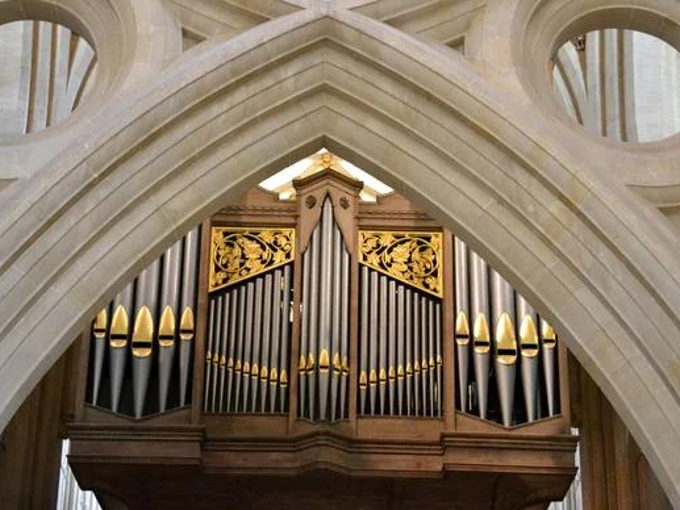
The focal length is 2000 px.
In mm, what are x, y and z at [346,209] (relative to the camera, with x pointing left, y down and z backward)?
(-47, -327, -14430)

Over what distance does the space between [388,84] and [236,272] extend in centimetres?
352

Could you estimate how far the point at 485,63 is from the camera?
1114 centimetres

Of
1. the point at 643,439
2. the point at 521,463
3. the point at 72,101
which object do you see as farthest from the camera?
the point at 72,101

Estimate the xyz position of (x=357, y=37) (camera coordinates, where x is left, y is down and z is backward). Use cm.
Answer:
(-10, -121, -1113)

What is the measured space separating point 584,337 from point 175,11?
3031mm

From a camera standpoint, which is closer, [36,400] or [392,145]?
[392,145]

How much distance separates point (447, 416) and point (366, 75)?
10.8ft

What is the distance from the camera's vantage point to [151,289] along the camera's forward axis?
14085 millimetres

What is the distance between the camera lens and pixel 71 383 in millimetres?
13730

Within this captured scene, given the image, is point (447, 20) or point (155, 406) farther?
point (155, 406)

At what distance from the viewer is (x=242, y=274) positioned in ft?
46.9

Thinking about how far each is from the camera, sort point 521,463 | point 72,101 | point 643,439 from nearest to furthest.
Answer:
point 643,439
point 521,463
point 72,101

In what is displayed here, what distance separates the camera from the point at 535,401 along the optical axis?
13.7m

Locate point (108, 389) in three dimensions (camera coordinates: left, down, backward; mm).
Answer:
(1595, 929, -13786)

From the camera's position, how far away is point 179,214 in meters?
10.8

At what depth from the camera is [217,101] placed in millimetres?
11035

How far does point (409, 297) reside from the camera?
14215 mm

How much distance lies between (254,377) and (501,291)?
185cm

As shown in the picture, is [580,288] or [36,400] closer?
[580,288]

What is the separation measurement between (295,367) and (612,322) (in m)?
3.90

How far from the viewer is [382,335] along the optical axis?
46.2 feet

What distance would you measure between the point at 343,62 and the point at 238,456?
11.0ft
